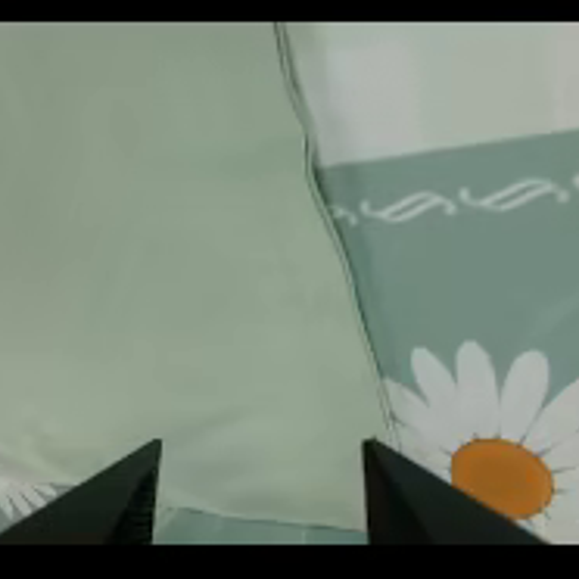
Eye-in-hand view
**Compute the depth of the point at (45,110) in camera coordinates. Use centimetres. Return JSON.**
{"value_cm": 30.2}

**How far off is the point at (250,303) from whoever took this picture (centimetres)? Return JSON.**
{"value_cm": 29.9}

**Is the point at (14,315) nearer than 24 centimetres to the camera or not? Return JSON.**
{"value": false}

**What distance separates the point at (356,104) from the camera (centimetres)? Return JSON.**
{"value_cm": 24.5}

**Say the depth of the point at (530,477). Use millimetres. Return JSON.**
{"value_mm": 274}

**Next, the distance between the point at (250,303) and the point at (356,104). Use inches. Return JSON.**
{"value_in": 3.8}

